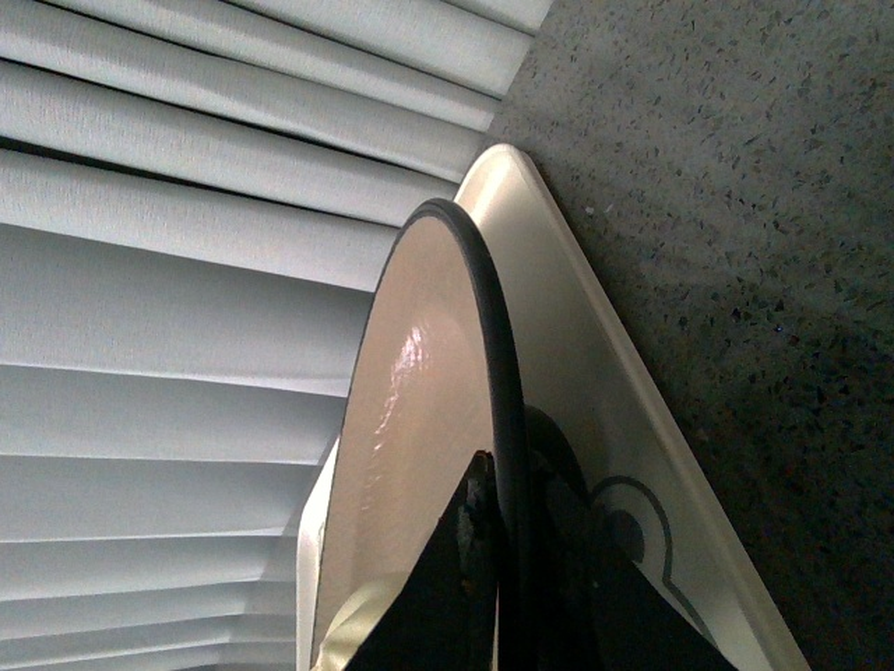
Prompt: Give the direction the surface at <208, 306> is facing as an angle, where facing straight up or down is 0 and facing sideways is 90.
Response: 88 deg

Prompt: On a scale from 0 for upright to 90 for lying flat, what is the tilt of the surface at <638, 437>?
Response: 82 deg

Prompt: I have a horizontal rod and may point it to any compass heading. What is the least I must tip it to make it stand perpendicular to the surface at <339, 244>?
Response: 3 deg

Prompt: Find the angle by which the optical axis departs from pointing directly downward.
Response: 66 deg

